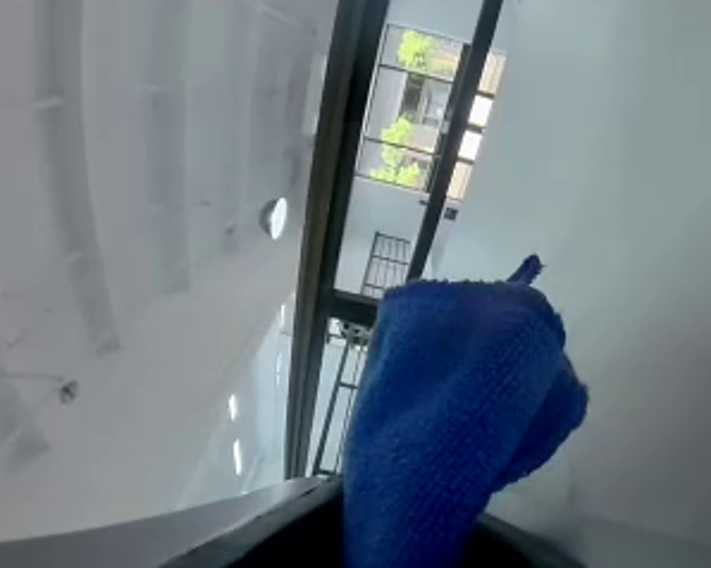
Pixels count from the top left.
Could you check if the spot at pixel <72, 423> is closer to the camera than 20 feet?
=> Yes
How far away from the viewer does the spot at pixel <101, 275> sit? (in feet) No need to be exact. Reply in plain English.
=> Around 12 feet.
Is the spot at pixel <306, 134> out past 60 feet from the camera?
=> No
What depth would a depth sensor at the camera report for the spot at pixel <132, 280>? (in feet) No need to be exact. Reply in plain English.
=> Depth: 13 feet.
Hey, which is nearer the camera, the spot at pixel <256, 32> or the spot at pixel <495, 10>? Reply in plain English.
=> The spot at pixel <495, 10>.
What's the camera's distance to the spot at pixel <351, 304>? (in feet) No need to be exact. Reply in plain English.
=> About 3 feet from the camera.
